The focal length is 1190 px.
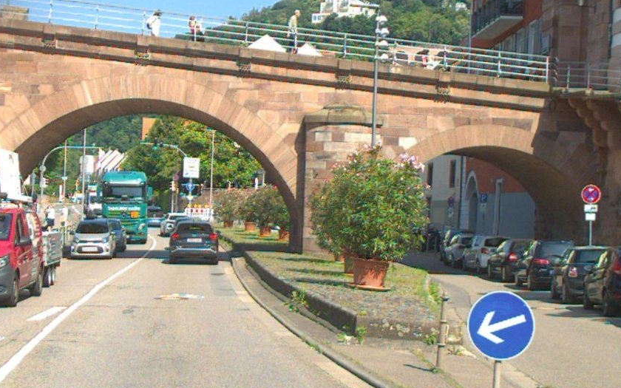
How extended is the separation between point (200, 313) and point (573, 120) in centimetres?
2557

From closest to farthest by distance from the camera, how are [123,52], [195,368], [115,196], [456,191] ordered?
[195,368]
[123,52]
[115,196]
[456,191]

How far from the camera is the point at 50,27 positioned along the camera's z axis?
42234 mm

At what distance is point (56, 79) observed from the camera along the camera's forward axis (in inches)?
1675

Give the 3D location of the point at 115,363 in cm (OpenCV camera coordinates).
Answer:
(-228, 190, 1380)

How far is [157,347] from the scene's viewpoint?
1544 centimetres

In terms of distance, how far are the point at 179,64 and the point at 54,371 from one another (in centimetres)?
3084

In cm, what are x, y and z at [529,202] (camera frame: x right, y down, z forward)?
(1068, 40, 6026)

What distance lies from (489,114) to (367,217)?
2076cm

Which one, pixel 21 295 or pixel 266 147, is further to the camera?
pixel 266 147

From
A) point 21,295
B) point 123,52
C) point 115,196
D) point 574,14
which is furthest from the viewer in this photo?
point 115,196

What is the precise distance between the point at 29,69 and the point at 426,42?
14.2m

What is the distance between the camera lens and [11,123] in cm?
4244

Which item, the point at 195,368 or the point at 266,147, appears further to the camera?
the point at 266,147

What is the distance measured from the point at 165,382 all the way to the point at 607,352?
7.90 meters

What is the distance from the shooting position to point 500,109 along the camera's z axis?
43687 mm

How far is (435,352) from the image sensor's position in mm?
15974

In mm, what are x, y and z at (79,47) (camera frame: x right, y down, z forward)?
(-8279, -5021, 42519)

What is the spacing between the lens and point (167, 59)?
4277 cm

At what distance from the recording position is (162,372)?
1308 centimetres

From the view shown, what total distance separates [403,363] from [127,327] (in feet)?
18.7

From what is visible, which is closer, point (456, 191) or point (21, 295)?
point (21, 295)

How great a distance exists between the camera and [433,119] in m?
43.5
